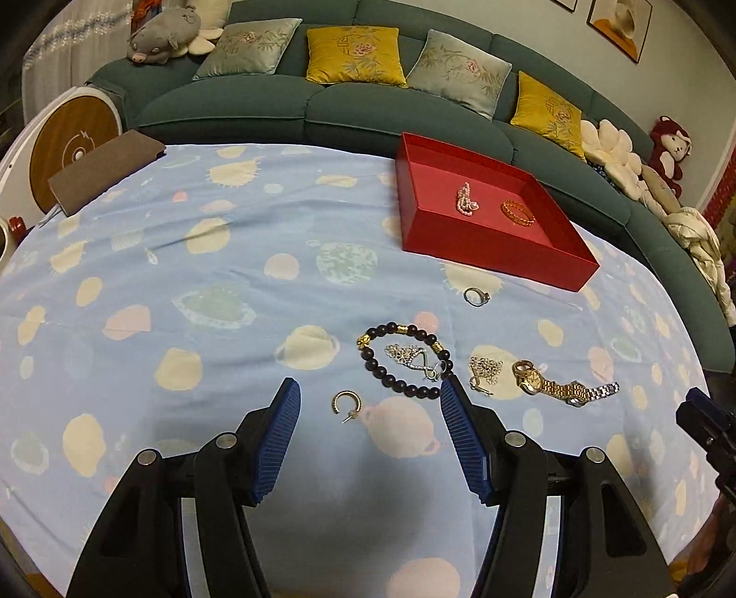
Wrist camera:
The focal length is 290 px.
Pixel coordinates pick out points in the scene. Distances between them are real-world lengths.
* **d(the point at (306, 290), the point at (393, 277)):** 0.073 m
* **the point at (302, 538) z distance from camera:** 0.112 m
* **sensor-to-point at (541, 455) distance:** 0.063 m
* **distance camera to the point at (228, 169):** 0.319 m
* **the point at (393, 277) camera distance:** 0.244 m
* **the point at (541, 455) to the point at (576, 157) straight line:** 1.451 m
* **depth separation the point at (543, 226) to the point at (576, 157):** 0.579 m
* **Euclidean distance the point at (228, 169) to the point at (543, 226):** 0.456 m
